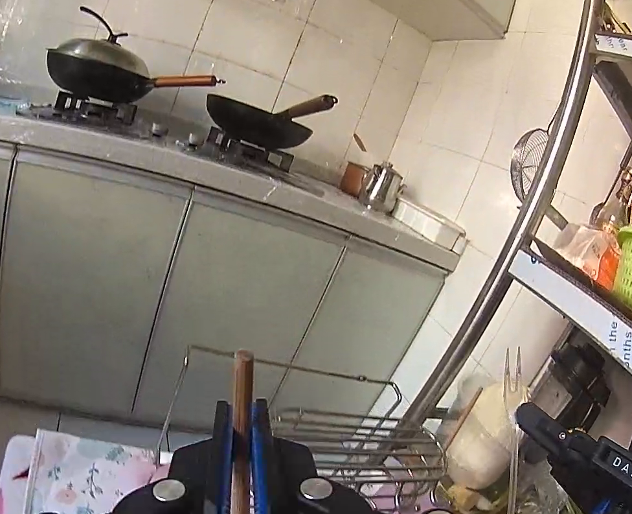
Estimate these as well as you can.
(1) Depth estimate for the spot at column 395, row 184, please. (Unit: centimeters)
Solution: 126.6
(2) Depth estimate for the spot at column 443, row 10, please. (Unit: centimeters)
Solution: 114.0
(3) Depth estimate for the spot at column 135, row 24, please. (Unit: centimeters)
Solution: 105.8
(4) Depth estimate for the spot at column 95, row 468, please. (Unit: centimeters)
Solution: 34.5
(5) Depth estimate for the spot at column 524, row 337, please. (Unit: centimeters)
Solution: 89.5
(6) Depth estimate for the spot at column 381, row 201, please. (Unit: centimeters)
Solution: 127.5
